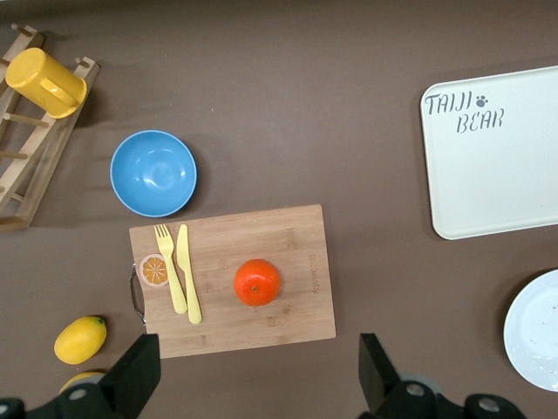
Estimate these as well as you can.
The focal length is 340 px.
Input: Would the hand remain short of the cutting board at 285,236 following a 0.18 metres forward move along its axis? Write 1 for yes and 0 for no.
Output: 1
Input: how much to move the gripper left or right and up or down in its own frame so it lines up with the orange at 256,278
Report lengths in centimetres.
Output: Move 2.9 centimetres left and 7.1 centimetres down.
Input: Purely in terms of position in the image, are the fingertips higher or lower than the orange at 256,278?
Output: The fingertips are lower in the image.
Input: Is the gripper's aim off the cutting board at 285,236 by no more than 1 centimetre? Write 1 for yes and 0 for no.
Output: 0
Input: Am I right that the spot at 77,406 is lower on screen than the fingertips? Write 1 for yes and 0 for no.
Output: 1.
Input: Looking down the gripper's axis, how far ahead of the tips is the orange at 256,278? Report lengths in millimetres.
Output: About 355 millimetres.
